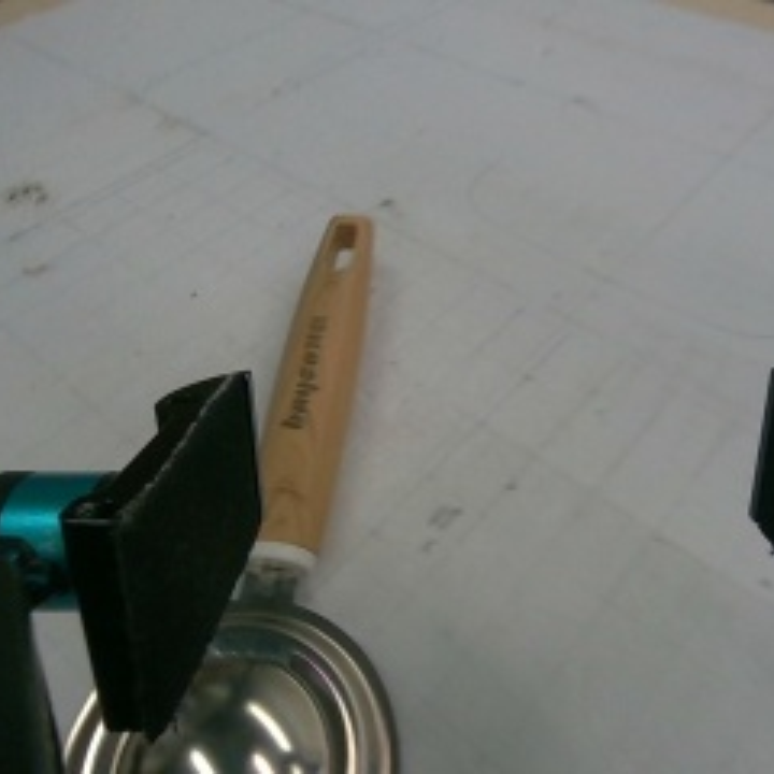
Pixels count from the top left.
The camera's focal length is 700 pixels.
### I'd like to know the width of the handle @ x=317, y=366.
2.1 centimetres

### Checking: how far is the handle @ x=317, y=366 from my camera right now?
19.8 centimetres

